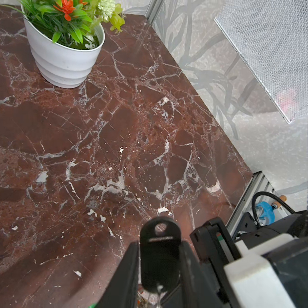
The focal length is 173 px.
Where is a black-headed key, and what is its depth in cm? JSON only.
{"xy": [159, 262], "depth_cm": 9.2}
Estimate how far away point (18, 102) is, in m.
0.323
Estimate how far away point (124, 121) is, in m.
0.433
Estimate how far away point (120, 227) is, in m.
0.332
